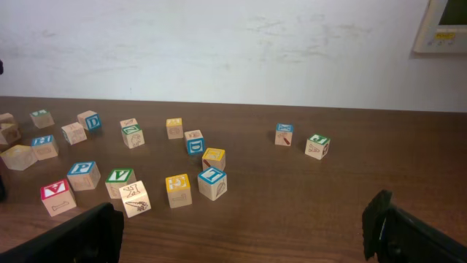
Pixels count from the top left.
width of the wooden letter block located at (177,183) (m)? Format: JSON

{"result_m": 0.031}

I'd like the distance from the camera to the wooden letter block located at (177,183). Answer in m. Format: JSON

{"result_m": 0.328}

